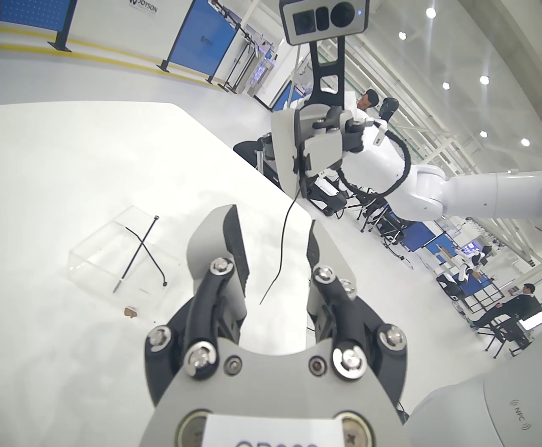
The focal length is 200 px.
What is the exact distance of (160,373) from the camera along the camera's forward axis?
0.061 m

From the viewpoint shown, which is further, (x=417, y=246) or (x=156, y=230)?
(x=417, y=246)

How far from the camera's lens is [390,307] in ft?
6.976

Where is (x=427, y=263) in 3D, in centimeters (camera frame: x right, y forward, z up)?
(346.7, 449.6, -90.3)

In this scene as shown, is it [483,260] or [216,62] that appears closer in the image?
[216,62]

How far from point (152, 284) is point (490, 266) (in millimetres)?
6053

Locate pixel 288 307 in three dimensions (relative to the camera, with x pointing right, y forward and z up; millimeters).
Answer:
(24, 359, -150)

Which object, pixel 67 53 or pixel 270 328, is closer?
pixel 270 328

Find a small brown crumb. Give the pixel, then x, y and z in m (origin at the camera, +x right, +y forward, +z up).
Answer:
[129, 312], at (-0.154, 0.206, -0.094)

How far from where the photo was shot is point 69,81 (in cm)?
129.4

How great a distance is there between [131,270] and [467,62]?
5.744 meters

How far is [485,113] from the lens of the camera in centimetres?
360.3

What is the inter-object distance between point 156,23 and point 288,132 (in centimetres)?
326.6

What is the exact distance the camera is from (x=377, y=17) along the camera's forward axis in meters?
3.550

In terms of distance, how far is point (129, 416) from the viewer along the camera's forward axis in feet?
0.505

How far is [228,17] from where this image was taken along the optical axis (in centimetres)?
297.8

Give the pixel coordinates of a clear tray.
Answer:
(100,230)

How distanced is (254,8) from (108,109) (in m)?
5.049

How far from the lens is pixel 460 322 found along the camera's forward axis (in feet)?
10.500
